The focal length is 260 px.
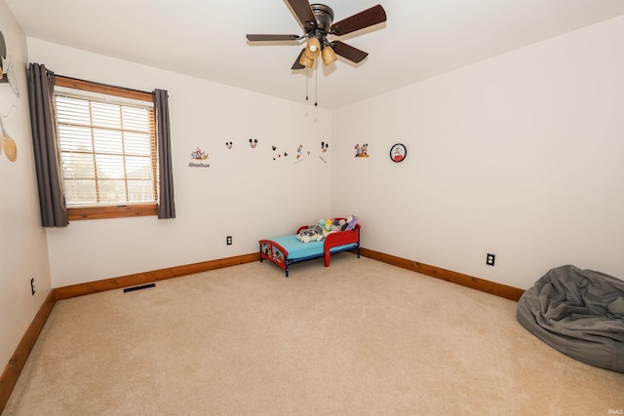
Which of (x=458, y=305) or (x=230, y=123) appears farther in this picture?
(x=230, y=123)

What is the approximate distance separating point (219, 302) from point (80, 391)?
1215mm

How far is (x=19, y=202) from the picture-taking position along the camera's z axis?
198 cm

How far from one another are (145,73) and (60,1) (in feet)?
3.46

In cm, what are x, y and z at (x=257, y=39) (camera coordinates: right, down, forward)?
(-41, -127, 192)

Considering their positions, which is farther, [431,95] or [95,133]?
[431,95]

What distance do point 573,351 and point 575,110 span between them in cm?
202

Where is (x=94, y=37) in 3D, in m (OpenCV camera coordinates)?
(-2.05, -1.61, 2.40)

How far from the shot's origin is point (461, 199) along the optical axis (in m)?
3.10

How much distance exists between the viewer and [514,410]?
1.40 m

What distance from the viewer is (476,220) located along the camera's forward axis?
298 centimetres

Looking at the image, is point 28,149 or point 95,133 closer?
point 28,149

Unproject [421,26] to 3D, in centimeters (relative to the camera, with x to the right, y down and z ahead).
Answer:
(94, -156, 219)

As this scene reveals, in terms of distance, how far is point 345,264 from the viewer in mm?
3867

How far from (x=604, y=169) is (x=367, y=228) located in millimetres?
2695

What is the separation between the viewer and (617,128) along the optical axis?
2.12 m

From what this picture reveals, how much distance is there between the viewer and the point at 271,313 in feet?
8.04

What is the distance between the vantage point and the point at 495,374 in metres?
1.67

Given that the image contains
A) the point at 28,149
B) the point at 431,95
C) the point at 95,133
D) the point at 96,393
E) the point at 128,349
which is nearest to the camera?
the point at 96,393

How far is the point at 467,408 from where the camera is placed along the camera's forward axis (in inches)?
55.9

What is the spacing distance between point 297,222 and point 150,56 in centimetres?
297

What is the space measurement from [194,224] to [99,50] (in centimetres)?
211

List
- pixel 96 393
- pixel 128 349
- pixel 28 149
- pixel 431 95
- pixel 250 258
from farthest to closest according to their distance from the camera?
pixel 250 258 → pixel 431 95 → pixel 28 149 → pixel 128 349 → pixel 96 393
